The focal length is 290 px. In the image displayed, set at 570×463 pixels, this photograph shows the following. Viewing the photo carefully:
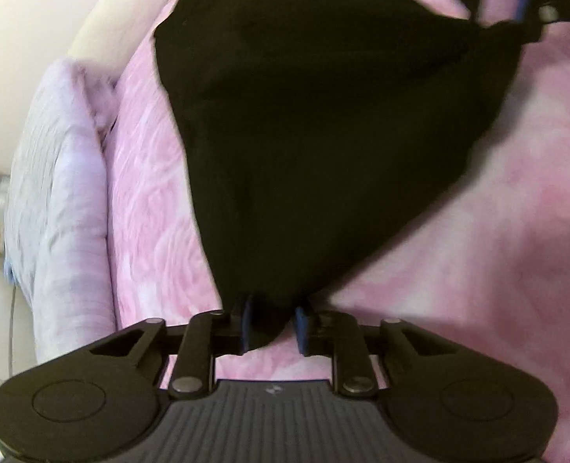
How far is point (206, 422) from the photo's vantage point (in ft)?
0.158

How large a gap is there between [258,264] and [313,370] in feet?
0.221

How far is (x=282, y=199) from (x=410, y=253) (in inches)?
3.17

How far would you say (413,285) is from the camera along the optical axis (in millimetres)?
120

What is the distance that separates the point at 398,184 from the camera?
126 mm

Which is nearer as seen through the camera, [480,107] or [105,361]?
[105,361]

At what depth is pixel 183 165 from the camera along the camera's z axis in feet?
0.943

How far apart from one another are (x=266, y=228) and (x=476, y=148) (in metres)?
0.124

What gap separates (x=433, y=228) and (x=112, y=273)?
0.418m

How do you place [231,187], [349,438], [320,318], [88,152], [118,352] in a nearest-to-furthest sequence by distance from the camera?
[349,438]
[118,352]
[320,318]
[231,187]
[88,152]

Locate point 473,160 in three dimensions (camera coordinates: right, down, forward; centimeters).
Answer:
(8.6, -3.3, 11.0)

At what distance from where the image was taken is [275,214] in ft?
0.562

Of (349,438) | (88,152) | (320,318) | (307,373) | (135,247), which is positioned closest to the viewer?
(349,438)

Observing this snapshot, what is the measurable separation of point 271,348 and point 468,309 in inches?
4.29

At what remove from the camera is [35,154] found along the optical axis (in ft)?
1.728

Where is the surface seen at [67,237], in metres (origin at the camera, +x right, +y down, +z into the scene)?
(-0.337, 0.008, 0.360)

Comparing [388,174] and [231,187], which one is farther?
[231,187]

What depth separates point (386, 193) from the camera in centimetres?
12.8

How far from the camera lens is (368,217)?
13.3 centimetres

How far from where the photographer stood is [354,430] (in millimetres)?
46

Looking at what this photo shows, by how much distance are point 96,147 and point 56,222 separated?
0.229 meters

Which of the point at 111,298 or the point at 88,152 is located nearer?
the point at 111,298

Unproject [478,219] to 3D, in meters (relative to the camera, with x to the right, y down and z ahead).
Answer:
(0.082, -0.005, 0.104)
